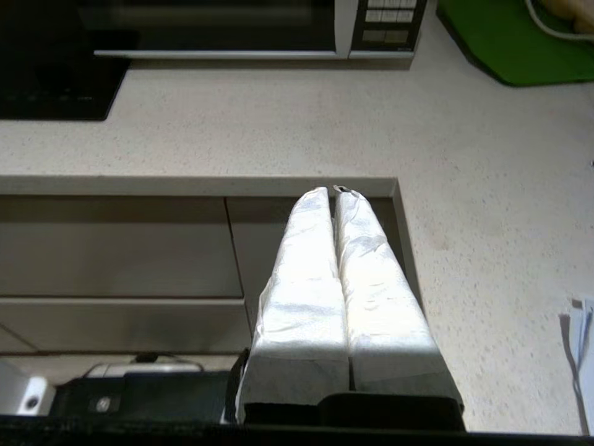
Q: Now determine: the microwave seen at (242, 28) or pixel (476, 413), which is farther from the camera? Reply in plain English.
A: The microwave seen at (242, 28), I'd say.
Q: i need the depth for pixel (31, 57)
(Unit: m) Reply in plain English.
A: Close to 0.646 m.
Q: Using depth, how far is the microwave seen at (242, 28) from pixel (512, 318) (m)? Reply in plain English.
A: Just about 0.499 m.
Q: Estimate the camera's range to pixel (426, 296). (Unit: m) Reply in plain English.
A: I'd estimate 0.407 m.
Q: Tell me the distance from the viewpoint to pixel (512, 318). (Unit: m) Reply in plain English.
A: I'd say 0.395 m.
